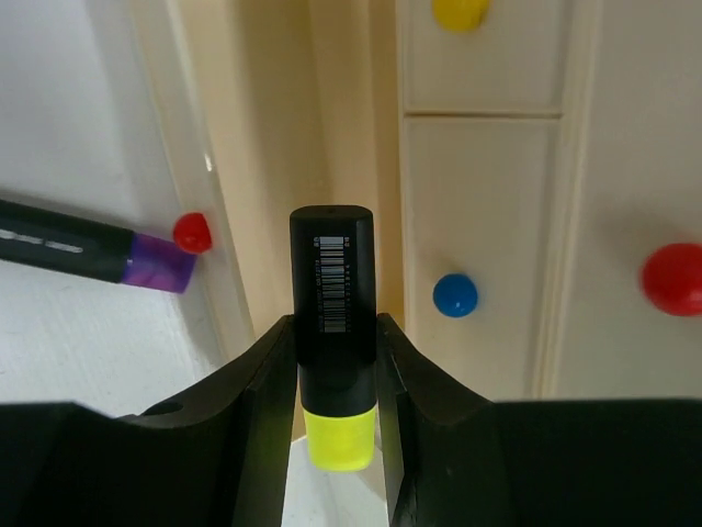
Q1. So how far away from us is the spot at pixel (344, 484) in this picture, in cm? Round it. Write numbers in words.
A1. thirty-three centimetres

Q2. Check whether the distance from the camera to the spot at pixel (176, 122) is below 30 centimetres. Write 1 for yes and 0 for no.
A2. 1

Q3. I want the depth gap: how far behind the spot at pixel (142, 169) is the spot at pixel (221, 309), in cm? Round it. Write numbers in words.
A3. three centimetres

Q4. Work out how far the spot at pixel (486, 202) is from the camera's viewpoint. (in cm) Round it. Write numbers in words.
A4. sixteen centimetres

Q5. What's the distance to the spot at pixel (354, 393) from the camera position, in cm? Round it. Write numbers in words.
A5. thirteen centimetres

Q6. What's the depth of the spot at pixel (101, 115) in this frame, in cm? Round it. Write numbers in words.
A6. twenty centimetres

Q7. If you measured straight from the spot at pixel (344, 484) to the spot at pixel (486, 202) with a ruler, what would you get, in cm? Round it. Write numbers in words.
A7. twenty-six centimetres

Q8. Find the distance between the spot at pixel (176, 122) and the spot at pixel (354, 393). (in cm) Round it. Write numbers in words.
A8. sixteen centimetres

